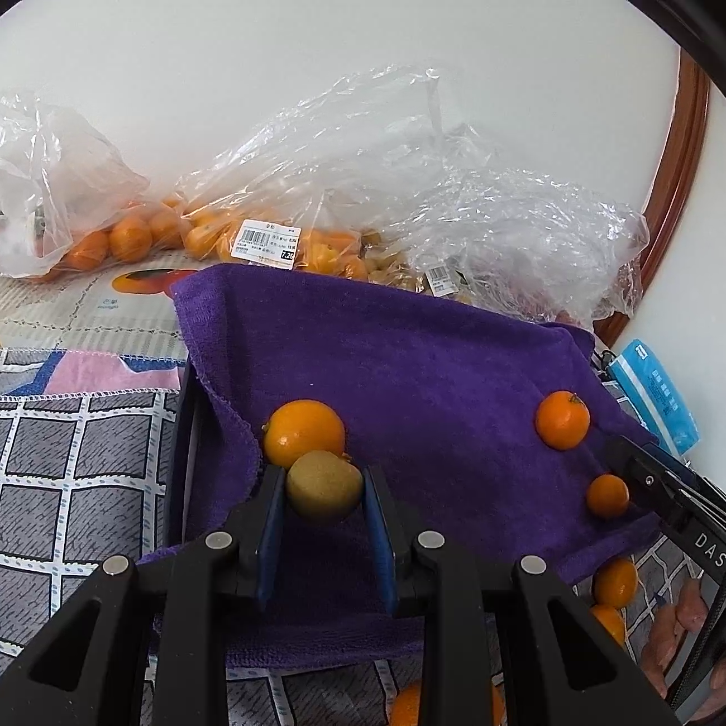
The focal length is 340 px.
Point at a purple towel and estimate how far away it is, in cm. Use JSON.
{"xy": [435, 389], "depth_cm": 21.7}
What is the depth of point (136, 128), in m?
0.23
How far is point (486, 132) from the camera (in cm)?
28.6
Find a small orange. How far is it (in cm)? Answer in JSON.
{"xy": [563, 417], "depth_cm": 19.2}
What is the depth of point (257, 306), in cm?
20.3
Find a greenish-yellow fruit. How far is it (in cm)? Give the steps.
Pixel: (324, 487)
Endpoints: (289, 469), (356, 507)
Apparent span = √((356 - 289)² + (507 - 469)²) = 77 px
Actual span ≈ 2.5 cm
Distance from the camera = focal length · actual span / apparent span = 340 · 2.5 / 77 = 11.0 cm
